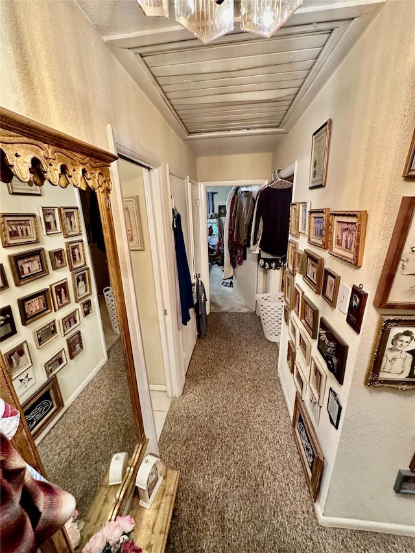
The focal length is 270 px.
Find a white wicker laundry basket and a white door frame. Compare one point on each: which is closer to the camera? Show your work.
White wicker laundry basket: pixel (271, 314), depth ~ 304.0 cm
White door frame: pixel (204, 227), depth ~ 341.0 cm
Depths: 304.0 < 341.0
Answer: white wicker laundry basket
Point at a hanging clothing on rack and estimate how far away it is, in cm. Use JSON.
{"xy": [182, 268], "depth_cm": 237.5}
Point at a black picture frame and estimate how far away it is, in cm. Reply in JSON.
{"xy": [332, 350], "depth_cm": 144.6}
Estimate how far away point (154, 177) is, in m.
1.90
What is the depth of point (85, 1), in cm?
113.2
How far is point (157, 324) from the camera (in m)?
2.28
